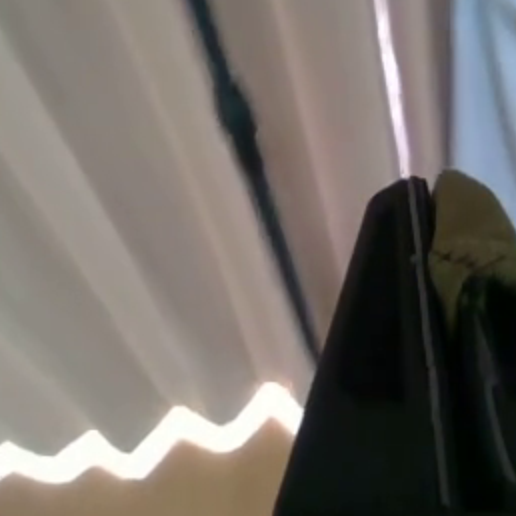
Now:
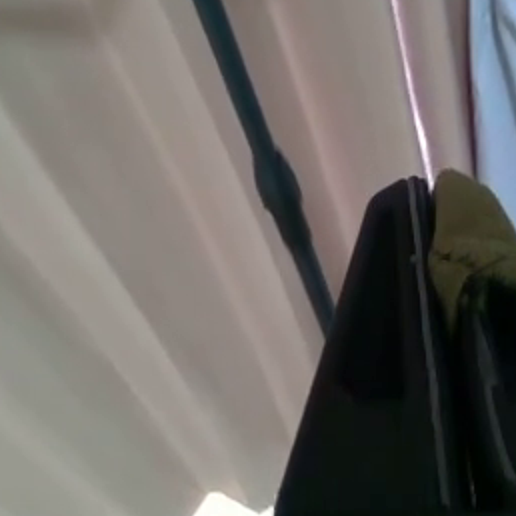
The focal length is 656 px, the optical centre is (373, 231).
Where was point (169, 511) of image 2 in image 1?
[134, 420]
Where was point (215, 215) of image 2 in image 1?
[190, 136]
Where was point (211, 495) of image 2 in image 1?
[175, 408]
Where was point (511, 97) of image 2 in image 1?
[482, 54]
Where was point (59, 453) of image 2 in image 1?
[32, 346]
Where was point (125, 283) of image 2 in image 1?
[99, 191]
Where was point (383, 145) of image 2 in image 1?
[356, 87]
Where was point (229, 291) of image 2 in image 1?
[201, 212]
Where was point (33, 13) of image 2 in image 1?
out of view
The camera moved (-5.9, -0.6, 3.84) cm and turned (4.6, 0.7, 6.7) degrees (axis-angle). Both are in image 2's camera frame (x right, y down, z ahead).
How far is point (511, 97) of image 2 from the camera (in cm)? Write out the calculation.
Match in image 1: (482, 54)
Lens distortion: small
Without the rotation = (482, 54) rotated by (-4.6, -0.7, -6.7) degrees = (454, 99)
Parallax in x = 454 - 511 = -57 px
Pixels from centre = 454 - 373 = 81 px
Depth = (focal length * move right - pixels from centre * move ahead) / parallax = (656 * (-5.9) - 81 * 3.84) / (-57) = (-3870.4 - 311.04) / (-57) = -4181.44 / (-57) = 73.4 cm
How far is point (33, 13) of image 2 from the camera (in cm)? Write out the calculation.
Match in image 1: out of view, so can't triangulate
Depth by eye: about 60.9 cm
